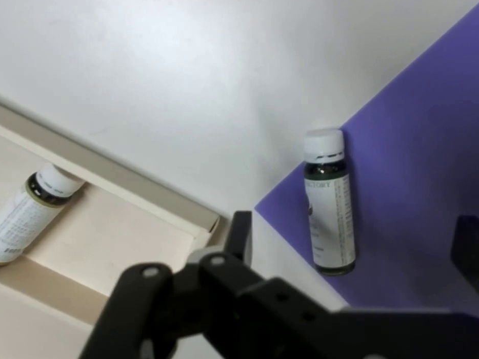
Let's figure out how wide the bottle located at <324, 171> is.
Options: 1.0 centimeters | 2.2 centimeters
2.2 centimeters
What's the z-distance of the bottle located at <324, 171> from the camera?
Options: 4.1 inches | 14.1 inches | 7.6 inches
7.6 inches
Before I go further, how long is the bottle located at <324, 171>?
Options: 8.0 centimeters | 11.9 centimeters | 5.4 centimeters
8.0 centimeters
